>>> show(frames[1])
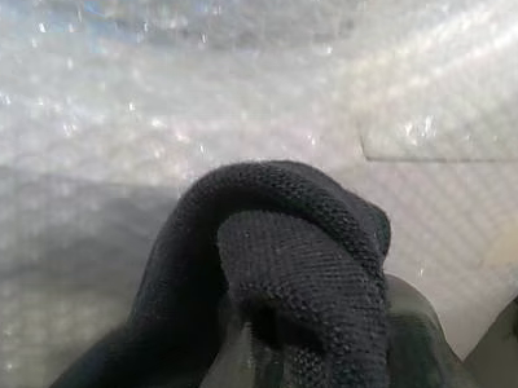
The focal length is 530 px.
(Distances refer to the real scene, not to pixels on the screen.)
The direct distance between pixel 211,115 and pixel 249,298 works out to 11 centimetres.
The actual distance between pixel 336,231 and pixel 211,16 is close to 11 centimetres.
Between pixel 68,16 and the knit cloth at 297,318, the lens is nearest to the knit cloth at 297,318.
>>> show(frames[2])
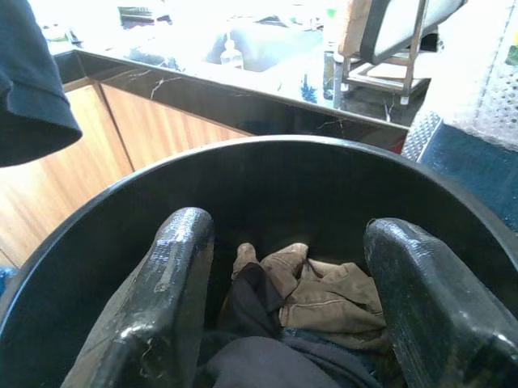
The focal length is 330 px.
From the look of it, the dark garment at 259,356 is 19 centimetres from the camera.
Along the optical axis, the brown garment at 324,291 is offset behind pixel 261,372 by 16 centimetres.
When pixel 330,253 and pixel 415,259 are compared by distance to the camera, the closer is pixel 415,259.
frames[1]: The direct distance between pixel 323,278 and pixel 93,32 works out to 12 centimetres.
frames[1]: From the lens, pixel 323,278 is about 6 centimetres away.
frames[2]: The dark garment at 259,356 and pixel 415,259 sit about 14 centimetres from each other.
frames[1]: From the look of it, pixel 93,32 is 15 centimetres from the camera.
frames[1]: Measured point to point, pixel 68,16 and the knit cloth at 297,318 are 12 centimetres apart.
